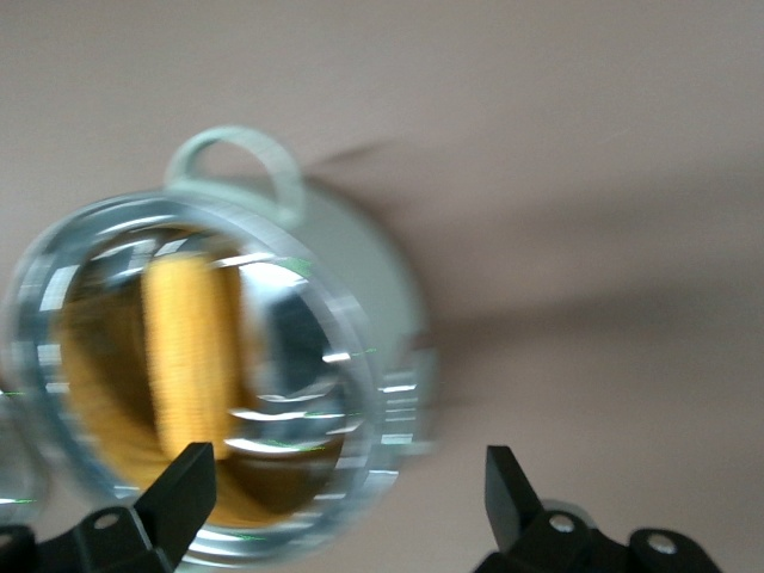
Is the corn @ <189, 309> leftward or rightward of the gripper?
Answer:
left
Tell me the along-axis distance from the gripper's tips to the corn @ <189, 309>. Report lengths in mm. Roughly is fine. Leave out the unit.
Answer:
92
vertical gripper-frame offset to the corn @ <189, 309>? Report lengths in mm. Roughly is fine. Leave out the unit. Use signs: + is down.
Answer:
-38
